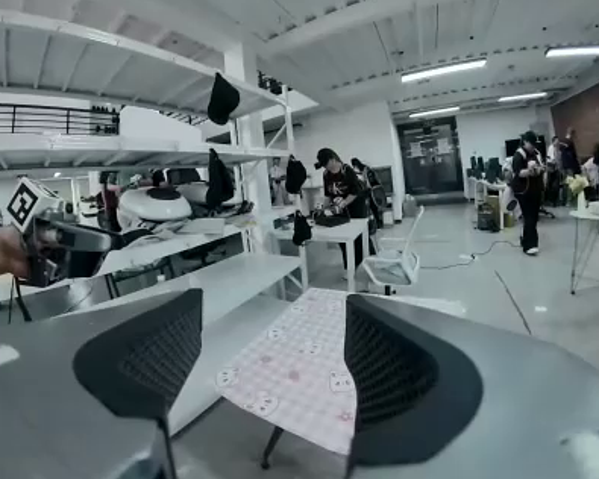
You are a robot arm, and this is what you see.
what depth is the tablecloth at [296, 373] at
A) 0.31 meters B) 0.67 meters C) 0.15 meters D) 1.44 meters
B)

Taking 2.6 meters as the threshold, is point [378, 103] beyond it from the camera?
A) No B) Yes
B)

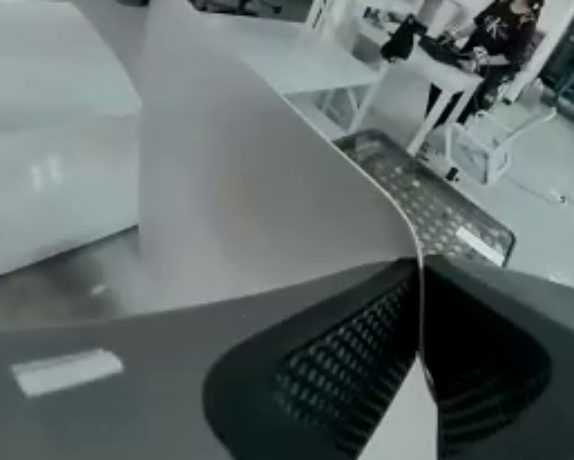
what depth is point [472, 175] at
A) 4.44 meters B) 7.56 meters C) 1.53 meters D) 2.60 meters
C)

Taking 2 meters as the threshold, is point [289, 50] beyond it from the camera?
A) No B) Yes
A)

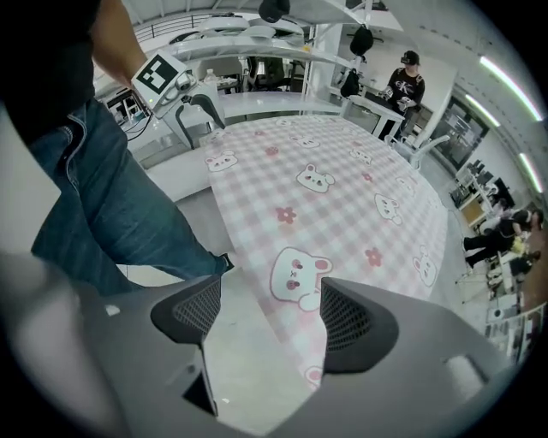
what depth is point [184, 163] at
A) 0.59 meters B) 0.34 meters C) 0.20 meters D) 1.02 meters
D)

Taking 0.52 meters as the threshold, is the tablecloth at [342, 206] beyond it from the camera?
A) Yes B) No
B)

